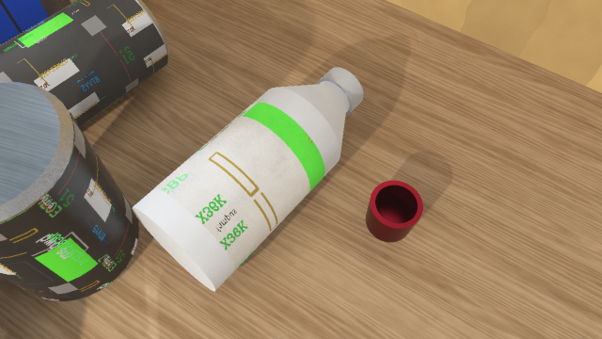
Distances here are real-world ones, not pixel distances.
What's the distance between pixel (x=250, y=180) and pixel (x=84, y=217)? 8.1 cm
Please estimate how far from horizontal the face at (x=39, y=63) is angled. 25°
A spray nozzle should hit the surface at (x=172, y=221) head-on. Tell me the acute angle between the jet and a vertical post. 4°
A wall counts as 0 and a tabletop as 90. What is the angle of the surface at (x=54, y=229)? 0°
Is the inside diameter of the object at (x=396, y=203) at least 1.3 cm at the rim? yes
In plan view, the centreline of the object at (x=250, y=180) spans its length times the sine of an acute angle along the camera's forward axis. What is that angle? 50°
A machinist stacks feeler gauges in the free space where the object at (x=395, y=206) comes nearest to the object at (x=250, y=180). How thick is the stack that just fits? 2.8 cm
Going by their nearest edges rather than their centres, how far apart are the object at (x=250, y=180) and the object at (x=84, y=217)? 0.5 cm
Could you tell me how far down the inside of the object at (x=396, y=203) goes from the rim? 2.1 cm
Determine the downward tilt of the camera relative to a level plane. 60°
